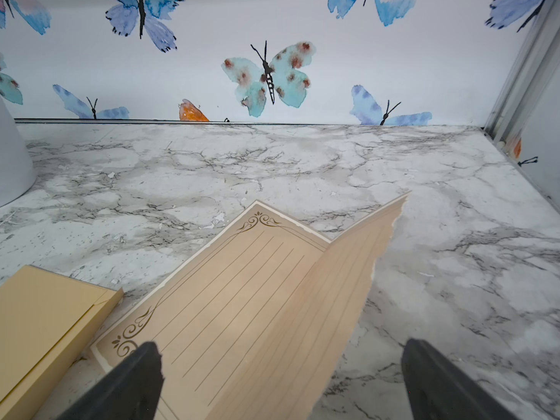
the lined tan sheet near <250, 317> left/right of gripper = left
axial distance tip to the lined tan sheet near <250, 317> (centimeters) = 7.8
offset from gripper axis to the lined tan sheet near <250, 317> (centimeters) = left 2.1, then down 6.6
